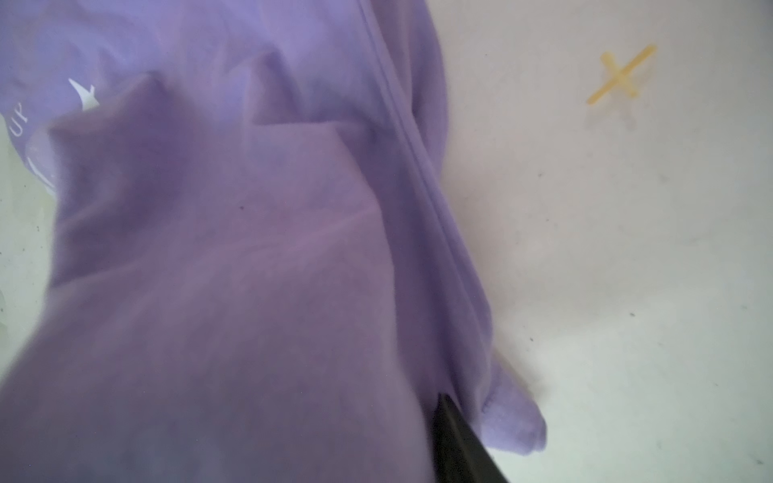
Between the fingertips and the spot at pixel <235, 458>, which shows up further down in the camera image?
the spot at pixel <235, 458>
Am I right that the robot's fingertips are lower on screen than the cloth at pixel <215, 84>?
yes
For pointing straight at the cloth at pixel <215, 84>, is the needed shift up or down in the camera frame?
up
